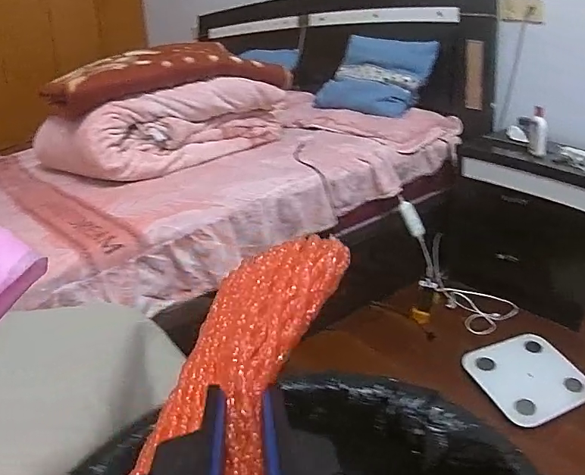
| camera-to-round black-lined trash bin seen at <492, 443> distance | 0.9 feet |
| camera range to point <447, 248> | 4.9 feet |
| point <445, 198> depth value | 4.9 feet |
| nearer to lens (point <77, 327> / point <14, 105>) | point <77, 327> |
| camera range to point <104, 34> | 10.1 feet |
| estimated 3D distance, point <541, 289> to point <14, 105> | 10.8 feet |
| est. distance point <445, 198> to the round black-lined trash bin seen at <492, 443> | 4.3 feet |
